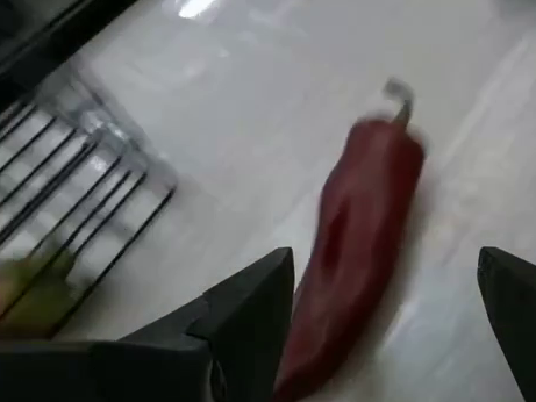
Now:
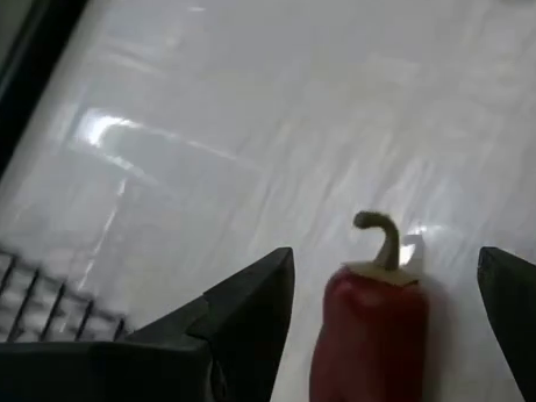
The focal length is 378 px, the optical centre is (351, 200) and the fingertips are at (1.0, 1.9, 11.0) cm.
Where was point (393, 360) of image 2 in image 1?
[390, 184]
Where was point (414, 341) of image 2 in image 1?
[407, 180]
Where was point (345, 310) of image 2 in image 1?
[364, 145]
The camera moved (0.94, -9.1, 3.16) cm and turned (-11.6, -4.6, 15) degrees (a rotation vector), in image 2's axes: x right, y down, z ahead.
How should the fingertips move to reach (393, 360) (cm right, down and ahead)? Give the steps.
In image 1: (390, 184)
Lens distortion: small
Corrected for the turn = (390, 184) rotated by (11.6, 4.6, -15) degrees = (407, 92)
Parallax in y = 92 - 360 = -268 px
Pixels from centre = 92 - 200 = -108 px
Depth = (focal length · move down - pixels from centre · move ahead) / parallax = (378 · (-9.1) - (-108) · 3.16) / (-268) = (-3439.8 - (-341.28)) / (-268) = -3098.52 / (-268) = 11.6 cm
Right of the camera = (x - centre x) · depth / focal length = (393 - 351) · 11.6 / 378 = 1.3 cm
Down from the camera = (y - centre y) · depth / focal length = (360 - 200) · 11.6 / 378 = 4.9 cm
From the fingertips = (right, down, depth) - fingertips = (1.3, 4.9, 11.6) - (1.0, 1.9, 11.0) = (0.3, 3.0, 0.6) cm
Between the fingers? no
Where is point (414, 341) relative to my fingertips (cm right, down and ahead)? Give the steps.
In image 1: (407, 180)
Lens distortion: small
Corrected for the turn = (407, 180) rotated by (11.6, 4.6, -15) degrees = (423, 82)
Parallax in y = 82 - 341 = -259 px
Pixels from centre = 82 - 200 = -118 px
Depth = (focal length · move down - pixels from centre · move ahead) / parallax = (378 · (-9.1) - (-118) · 3.16) / (-259) = (-3439.8 - (-372.88)) / (-259) = -3066.92 / (-259) = 11.8 cm
Right of the camera = (x - centre x) · depth / focal length = (414 - 351) · 11.8 / 378 = 2.0 cm
Down from the camera = (y - centre y) · depth / focal length = (341 - 200) · 11.8 / 378 = 4.4 cm
From the fingertips = (right, down, depth) - fingertips = (2.0, 4.4, 11.8) - (1.0, 1.9, 11.0) = (1.0, 2.5, 0.8) cm
Between the fingers? no
